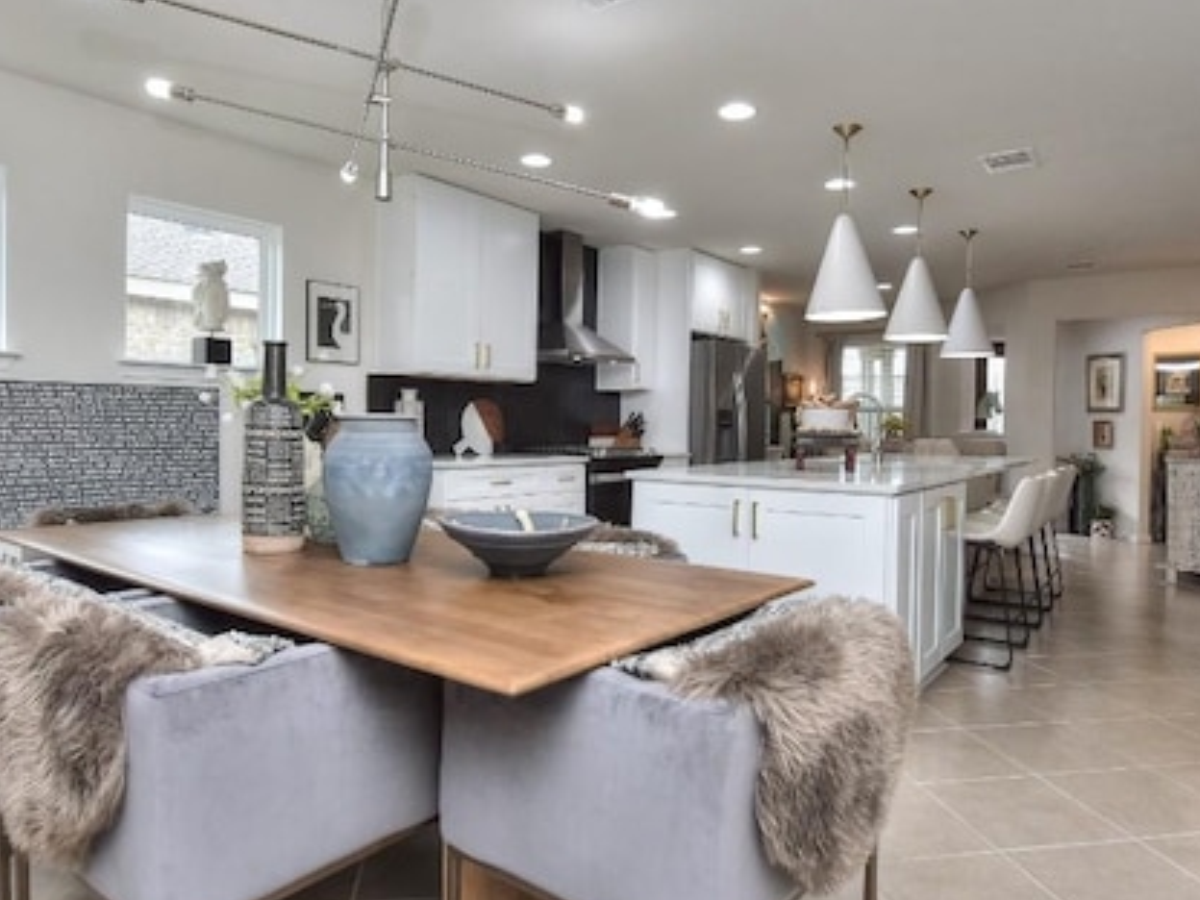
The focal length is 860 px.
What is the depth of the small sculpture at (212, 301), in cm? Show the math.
Edges: (212, 260), (212, 334)
Actual size: about 34.4 cm
Size in pixels = 334 - 260 = 74 px
Distance = focal length * actual size / size in pixels = 860 * 34.4 / 74 = 399.8 cm
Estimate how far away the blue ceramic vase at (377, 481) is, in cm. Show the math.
Edges: (377, 414), (377, 566)
Actual size: about 34.3 cm
Size in pixels = 566 - 414 = 152 px
Distance = focal length * actual size / size in pixels = 860 * 34.3 / 152 = 194.1 cm
